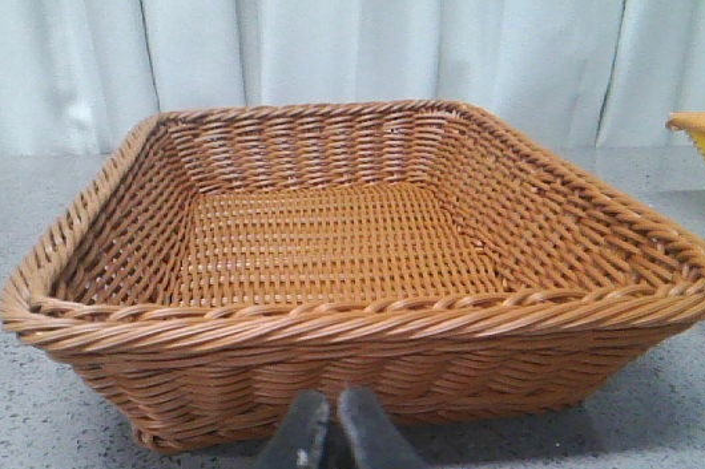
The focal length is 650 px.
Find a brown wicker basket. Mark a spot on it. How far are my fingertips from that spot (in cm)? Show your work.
Where the fingertips would meet: at (328, 467), depth ≈ 11.6 cm
Brown wicker basket: at (252, 255), depth ≈ 37.4 cm
Ahead = object depth − fingertip depth = 37.4 − 11.6 = 25.8 cm
Right of the fingertips ≈ -4.5 cm
Down from the fingertips ≈ -4.8 cm
Distance = √(ahead² + right² + down²) = √(25.8² + (-4.5)² + (-4.8)²) = 26.6 cm
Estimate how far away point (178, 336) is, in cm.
18.3
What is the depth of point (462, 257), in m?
0.366
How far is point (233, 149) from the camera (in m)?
0.483
